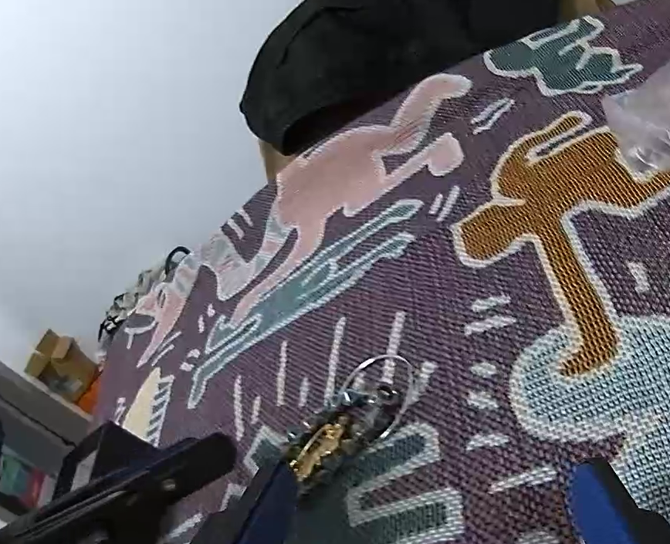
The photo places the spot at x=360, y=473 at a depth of 0.200 meters.
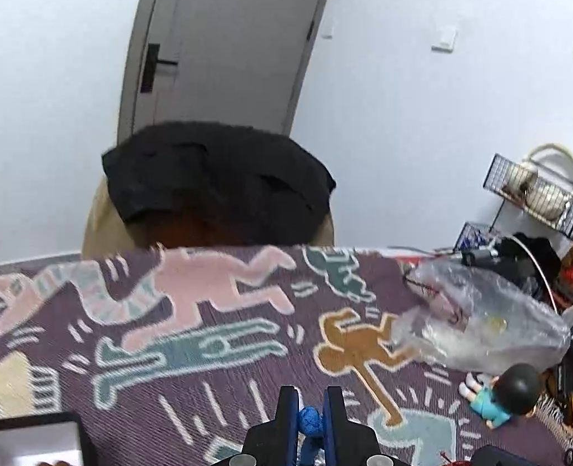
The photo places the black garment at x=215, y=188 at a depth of 0.674 meters.
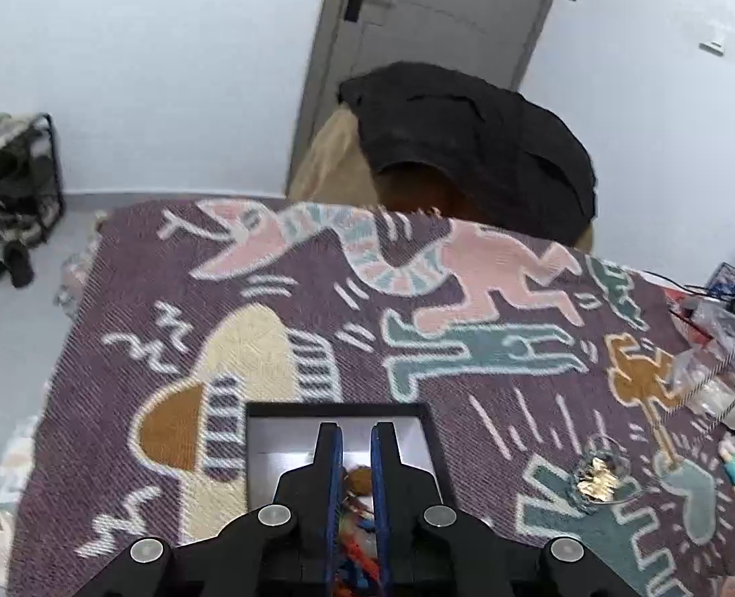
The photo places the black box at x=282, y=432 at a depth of 0.211 meters.
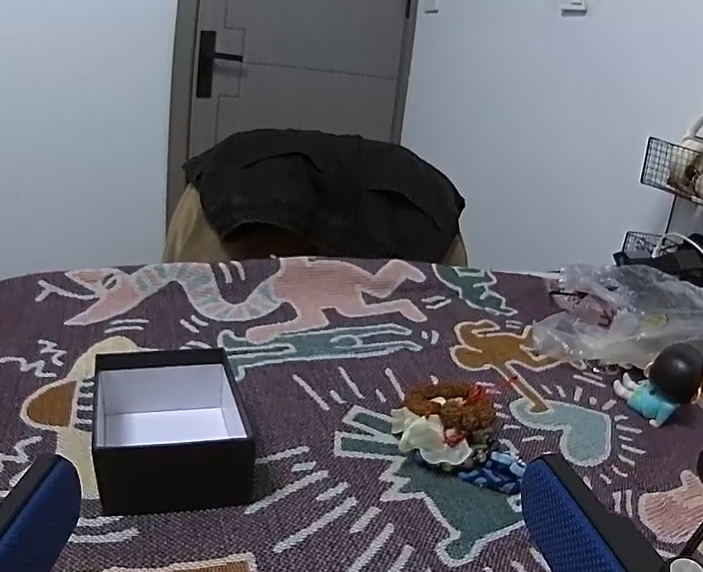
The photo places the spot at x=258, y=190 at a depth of 0.830 meters.
